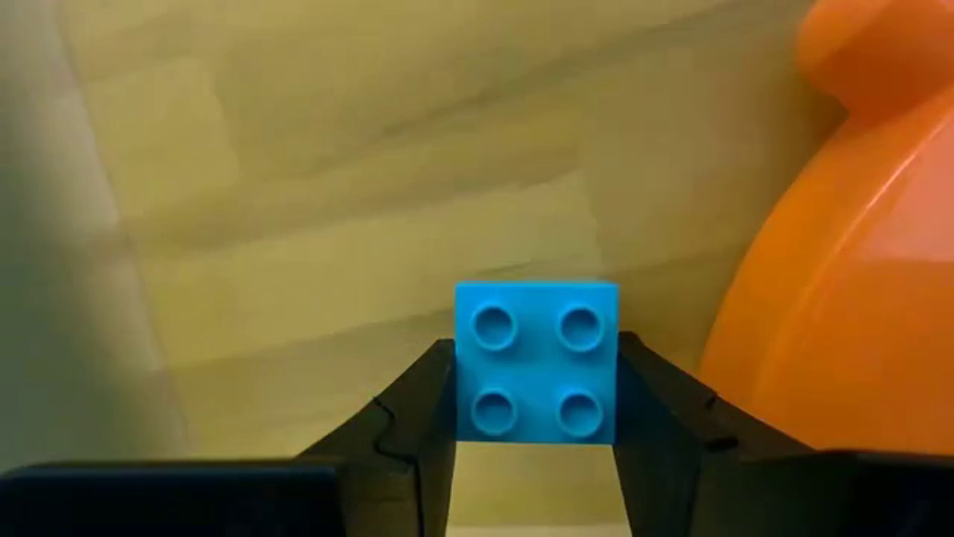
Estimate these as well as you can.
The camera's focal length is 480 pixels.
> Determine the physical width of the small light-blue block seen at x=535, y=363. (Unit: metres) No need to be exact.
Roughly 0.03m.
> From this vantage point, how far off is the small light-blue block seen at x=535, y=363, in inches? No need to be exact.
Roughly 4in.
